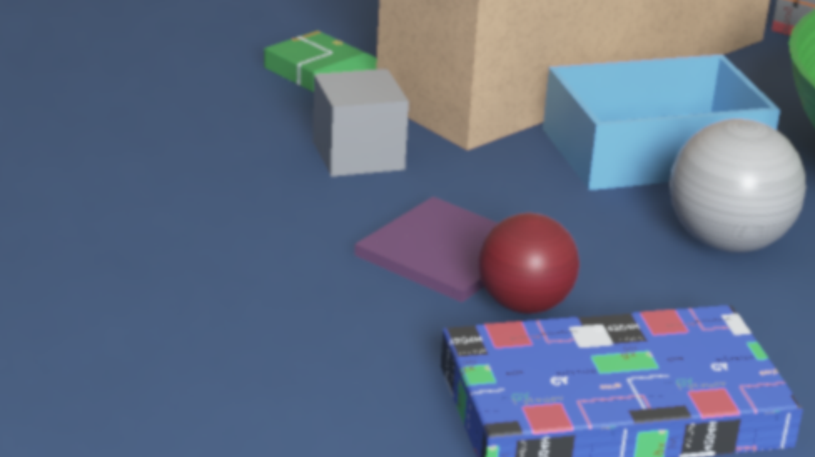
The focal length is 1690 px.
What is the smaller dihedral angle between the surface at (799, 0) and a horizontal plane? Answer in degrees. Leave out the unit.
90
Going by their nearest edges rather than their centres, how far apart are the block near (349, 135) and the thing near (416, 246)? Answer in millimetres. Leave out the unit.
36
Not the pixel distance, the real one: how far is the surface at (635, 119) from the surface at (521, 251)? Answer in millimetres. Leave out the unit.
135
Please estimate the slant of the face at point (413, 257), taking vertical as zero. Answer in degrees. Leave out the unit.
89
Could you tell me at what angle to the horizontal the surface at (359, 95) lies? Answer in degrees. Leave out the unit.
1
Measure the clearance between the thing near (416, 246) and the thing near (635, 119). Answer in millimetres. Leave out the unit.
61
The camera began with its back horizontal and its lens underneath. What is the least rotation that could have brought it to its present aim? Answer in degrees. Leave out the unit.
60
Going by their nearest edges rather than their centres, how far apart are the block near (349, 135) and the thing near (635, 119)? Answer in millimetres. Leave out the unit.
77
